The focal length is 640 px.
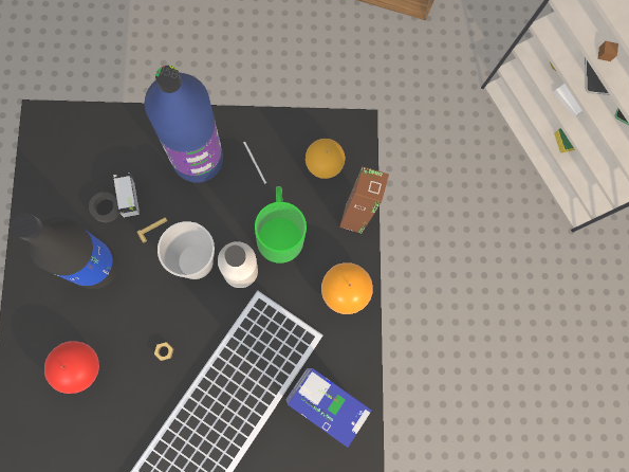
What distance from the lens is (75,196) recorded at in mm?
1069

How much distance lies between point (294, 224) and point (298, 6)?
53.37 inches

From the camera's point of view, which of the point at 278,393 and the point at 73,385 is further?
the point at 278,393

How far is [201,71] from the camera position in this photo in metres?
2.122

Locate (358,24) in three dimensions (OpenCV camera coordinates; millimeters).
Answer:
(153, -727, 2193)

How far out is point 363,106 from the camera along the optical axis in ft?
6.994

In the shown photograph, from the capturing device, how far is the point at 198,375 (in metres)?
1.009

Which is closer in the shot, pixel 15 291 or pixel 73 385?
pixel 73 385

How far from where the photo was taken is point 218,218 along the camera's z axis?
42.37 inches

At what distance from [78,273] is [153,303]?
0.165 meters

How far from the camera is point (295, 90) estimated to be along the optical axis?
2.129m

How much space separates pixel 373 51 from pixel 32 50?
113.5cm

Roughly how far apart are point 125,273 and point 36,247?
9.60 inches

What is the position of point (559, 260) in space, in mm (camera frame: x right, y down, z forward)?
(798, 81, 2062)

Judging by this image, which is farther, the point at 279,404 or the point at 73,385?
the point at 279,404

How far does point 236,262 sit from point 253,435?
11.21 inches

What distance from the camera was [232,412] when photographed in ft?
3.278

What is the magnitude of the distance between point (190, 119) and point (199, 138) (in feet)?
0.185

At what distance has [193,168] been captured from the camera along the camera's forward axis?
1013 millimetres

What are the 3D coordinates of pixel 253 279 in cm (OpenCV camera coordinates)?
(-10.0, 7.1, 103.3)

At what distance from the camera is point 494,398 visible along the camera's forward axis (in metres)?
1.958
